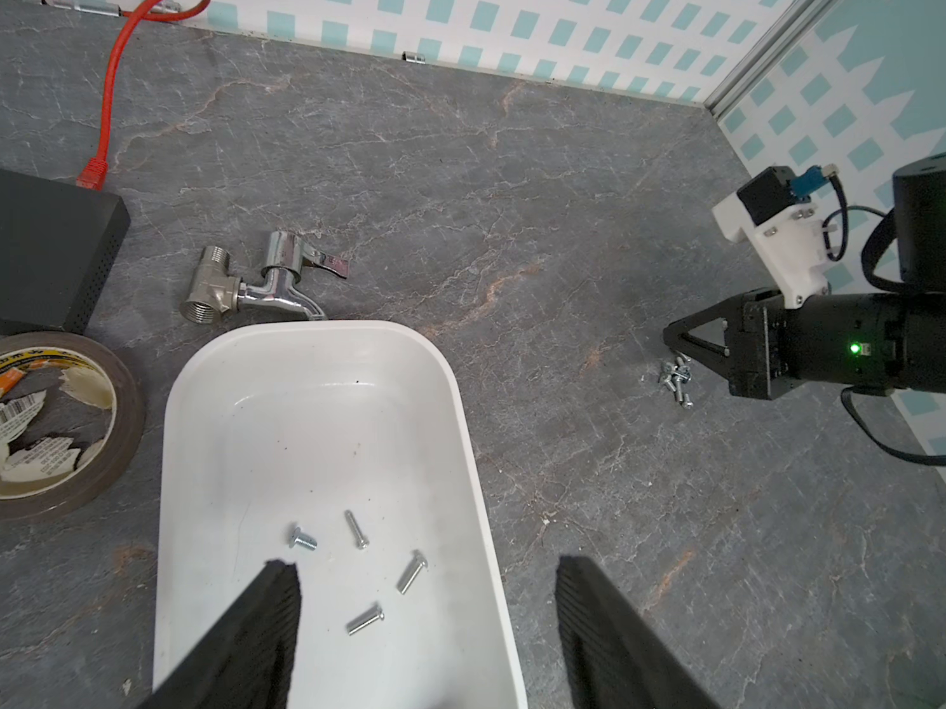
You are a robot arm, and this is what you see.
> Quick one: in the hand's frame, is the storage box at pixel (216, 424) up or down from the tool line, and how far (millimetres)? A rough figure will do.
You'd move 76 mm down.
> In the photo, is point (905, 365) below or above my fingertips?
In the photo, point (905, 365) is above the fingertips.
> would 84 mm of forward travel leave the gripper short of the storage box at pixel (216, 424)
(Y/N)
Y.
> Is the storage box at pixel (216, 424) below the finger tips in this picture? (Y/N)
N.
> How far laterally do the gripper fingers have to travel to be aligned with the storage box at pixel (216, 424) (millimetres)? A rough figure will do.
Around 130 mm to the left.
